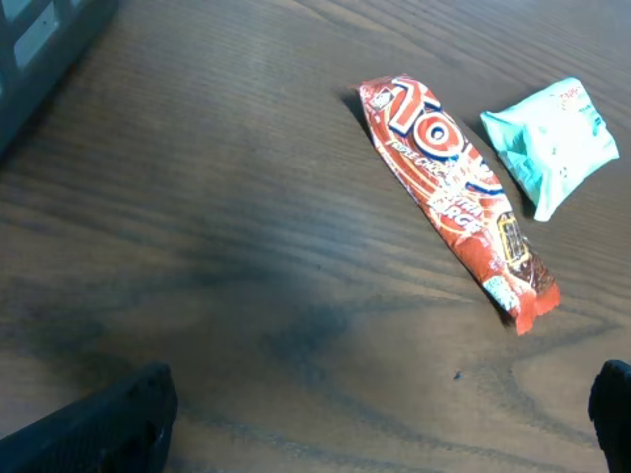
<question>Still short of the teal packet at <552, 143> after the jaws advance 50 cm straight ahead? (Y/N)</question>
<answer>N</answer>
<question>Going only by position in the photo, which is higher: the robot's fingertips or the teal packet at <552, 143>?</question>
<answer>The teal packet at <552, 143></answer>
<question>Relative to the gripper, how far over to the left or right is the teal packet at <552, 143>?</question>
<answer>Right by 12 cm</answer>
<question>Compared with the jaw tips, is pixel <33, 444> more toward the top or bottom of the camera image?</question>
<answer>Bottom</answer>
